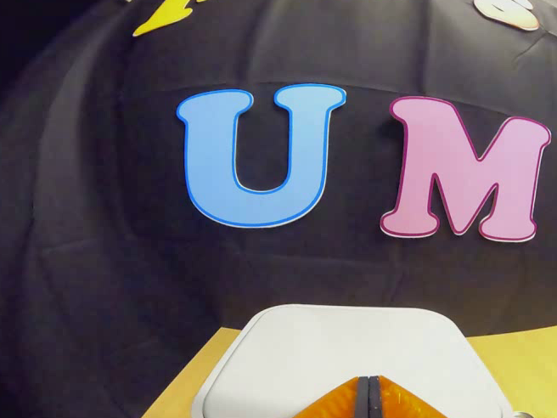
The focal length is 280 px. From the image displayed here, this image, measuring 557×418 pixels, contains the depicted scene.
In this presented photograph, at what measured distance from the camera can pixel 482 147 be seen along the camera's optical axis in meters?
0.41

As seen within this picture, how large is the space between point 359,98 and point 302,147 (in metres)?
0.15

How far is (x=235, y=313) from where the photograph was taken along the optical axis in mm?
637

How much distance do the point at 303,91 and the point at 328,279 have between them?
434 mm

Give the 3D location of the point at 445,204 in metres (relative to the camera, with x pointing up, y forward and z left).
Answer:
(0.019, 0.447, -0.313)

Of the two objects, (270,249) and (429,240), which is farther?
(270,249)

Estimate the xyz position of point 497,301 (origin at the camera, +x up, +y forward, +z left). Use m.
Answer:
(-0.245, 0.457, -0.518)

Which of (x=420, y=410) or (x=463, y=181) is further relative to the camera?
(x=463, y=181)

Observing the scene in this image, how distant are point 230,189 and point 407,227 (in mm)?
359

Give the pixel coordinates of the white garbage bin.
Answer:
(343,360)

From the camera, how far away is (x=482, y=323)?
0.48m

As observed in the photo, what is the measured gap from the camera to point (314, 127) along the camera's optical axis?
1.569ft

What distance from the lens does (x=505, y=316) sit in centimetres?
45.9

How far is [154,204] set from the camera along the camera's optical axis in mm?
603

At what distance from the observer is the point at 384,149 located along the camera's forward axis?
18.07 inches

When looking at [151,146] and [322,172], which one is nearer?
[322,172]

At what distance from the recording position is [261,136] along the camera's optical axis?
507 mm

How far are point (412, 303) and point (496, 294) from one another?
221 millimetres
